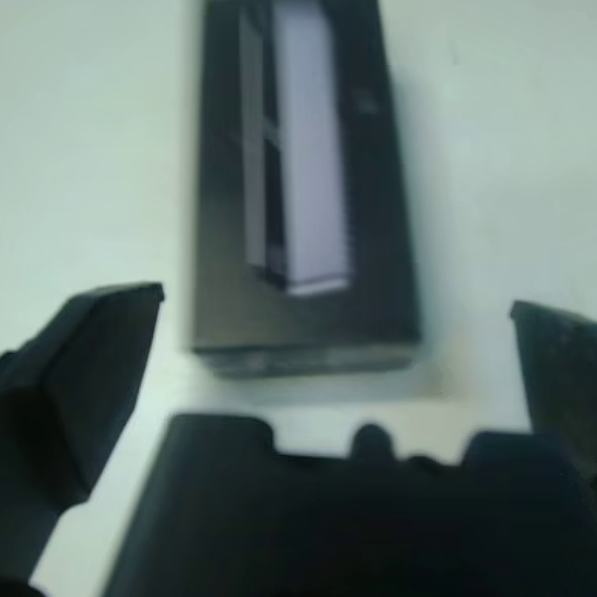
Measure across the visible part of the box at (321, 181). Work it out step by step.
True size ≈ 5.8 cm
Edges: (199, 188), (401, 178)
Size in the image = √((401 - 199)² + (188 - 178)²) = 202 px
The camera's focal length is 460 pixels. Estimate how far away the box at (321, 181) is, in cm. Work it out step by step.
Distance = focal length · true size / size in the image = 460 · 5.8 / 202 = 13.2 cm
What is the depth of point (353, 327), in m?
0.118
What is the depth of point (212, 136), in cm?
13.6
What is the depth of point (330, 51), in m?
0.143
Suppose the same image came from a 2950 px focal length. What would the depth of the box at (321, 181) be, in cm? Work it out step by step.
Distance = focal length · true size / size in the image = 2950 · 5.8 / 202 = 84.7 cm
